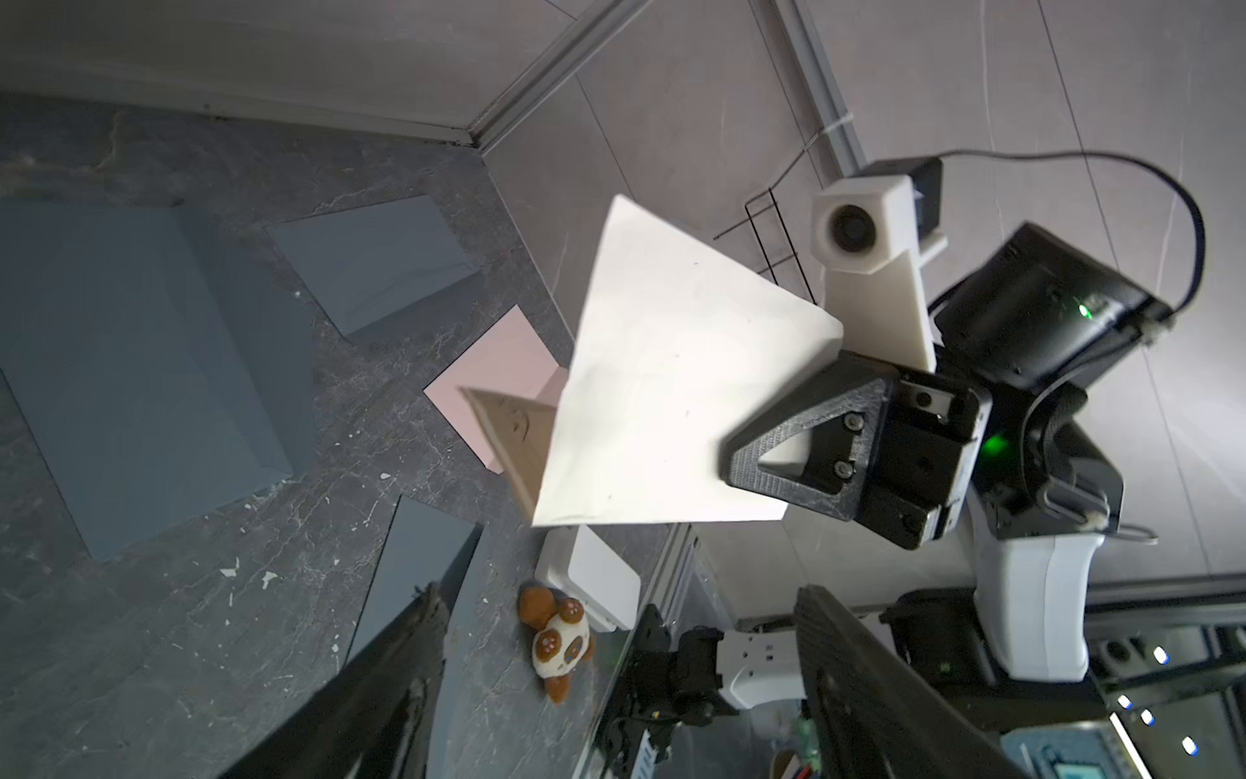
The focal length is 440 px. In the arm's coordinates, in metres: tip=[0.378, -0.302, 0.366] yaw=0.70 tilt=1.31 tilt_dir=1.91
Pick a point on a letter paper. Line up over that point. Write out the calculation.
Letter paper: at (674, 392)
Where the gripper would land: (156, 693)
Gap right in the image ≈ 0.015 m
Gap up in the image ≈ 0.062 m
Image right, in the arm's axes = (cos(yaw), sin(yaw)) = (cos(0.70), sin(0.70)) = (0.765, 0.644)
Image up, in the arm's axes = (-sin(yaw), cos(yaw)) = (-0.644, 0.765)
Move = gap right × image right + gap up × image up = 0.015 × (0.765, 0.644) + 0.062 × (-0.644, 0.765) = (-0.028, 0.057) m
New position = tip + move = (0.378, -0.302) + (-0.028, 0.057) = (0.350, -0.245) m
Distance to move = √((-0.028)² + 0.057²) = 0.064 m
Lined up before the move (within 0.02 m)? 0.064 ≥ 0.02, so no
